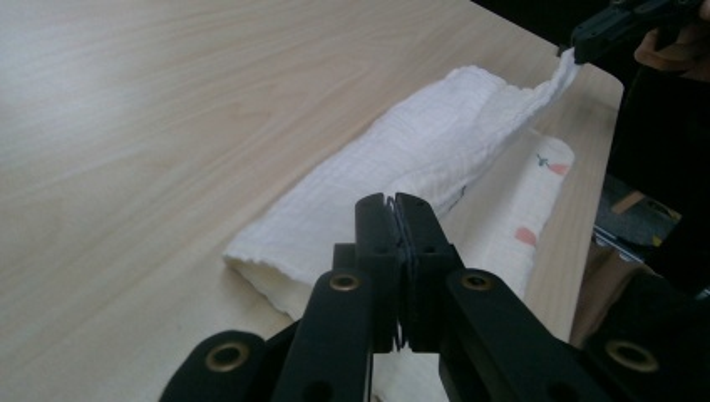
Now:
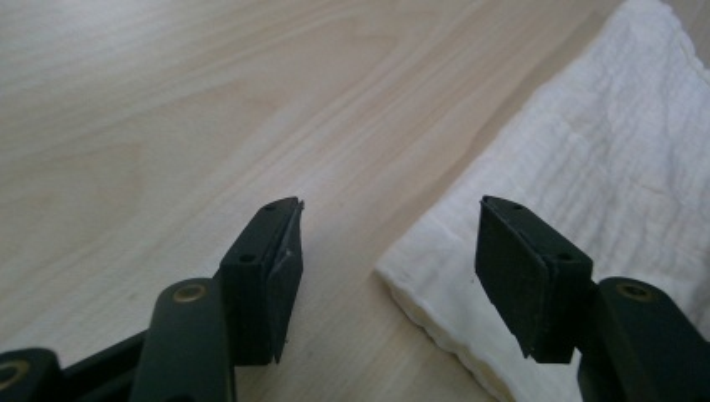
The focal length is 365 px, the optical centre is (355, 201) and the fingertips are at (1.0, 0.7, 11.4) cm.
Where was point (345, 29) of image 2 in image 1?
[230, 110]
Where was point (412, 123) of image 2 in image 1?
[277, 168]
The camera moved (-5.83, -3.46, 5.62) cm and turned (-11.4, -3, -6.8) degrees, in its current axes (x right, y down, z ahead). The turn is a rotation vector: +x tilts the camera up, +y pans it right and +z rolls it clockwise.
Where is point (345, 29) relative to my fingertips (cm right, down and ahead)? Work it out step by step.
In image 1: (230, 110)
Lens distortion: small
With the camera's turn undone = (230, 110) rotated by (11.4, 3, 6.8) degrees = (259, 16)
Disparity in x = 259 - 345 = -86 px
Pixels from centre = 259 - 355 = -96 px
Depth = (focal length * move right - pixels from centre * move ahead) / disparity = (365 * (-5.83) - (-96) * 5.62) / (-86) = (-2127.95 - (-539.52)) / (-86) = -1588.43 / (-86) = 18.5 cm
Right of the camera = (x - centre x) * depth / focal length = (345 - 355) * 18.5 / 365 = -0.5 cm
Down from the camera = (y - centre y) * depth / focal length = (29 - 201) * 18.5 / 365 = -8.7 cm
Offset = (right, down, depth) - fingertips = (-0.5, -8.7, 18.5) - (1.0, 0.7, 11.4) = (-1.5, -9.4, 7.1) cm
Between the fingers? no
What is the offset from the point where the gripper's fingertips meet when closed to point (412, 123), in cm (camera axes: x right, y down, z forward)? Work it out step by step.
In image 1: (277, 168)
Lens distortion: small
With the camera's turn undone = (277, 168) rotated by (11.4, 3, 6.8) degrees = (303, 85)
Disparity in x = 303 - 412 = -109 px
Pixels from centre = 303 - 355 = -52 px
Depth = (focal length * move right - pixels from centre * move ahead) / disparity = (365 * (-5.83) - (-52) * 5.62) / (-109) = (-2127.95 - (-292.24)) / (-109) = -1835.71 / (-109) = 16.8 cm
Right of the camera = (x - centre x) * depth / focal length = (412 - 355) * 16.8 / 365 = 2.6 cm
Down from the camera = (y - centre y) * depth / focal length = (123 - 201) * 16.8 / 365 = -3.6 cm
Offset = (right, down, depth) - fingertips = (2.6, -3.6, 16.8) - (1.0, 0.7, 11.4) = (1.6, -4.3, 5.4) cm
Between the fingers? no
